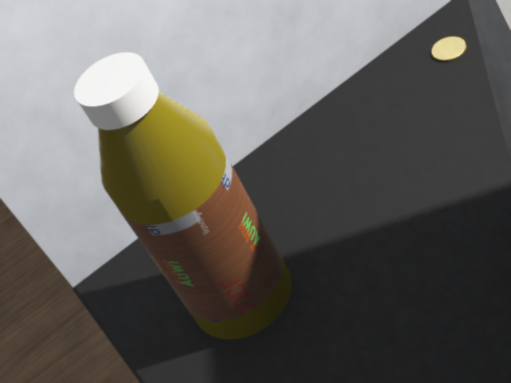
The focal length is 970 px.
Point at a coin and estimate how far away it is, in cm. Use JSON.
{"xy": [449, 49], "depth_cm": 53.7}
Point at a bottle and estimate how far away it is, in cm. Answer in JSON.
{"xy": [184, 200], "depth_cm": 39.2}
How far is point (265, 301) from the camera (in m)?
0.447
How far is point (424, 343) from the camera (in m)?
0.418
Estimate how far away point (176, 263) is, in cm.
41.9
